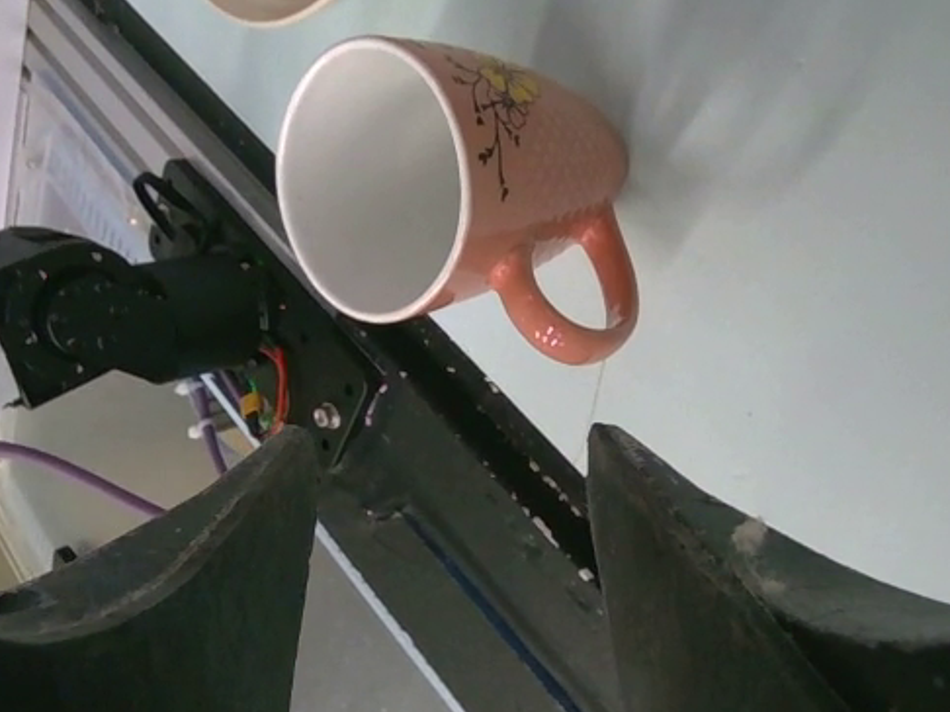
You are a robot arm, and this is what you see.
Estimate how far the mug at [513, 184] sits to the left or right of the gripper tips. right by 1.7 cm
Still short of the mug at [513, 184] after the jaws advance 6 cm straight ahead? yes
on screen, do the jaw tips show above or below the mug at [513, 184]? below
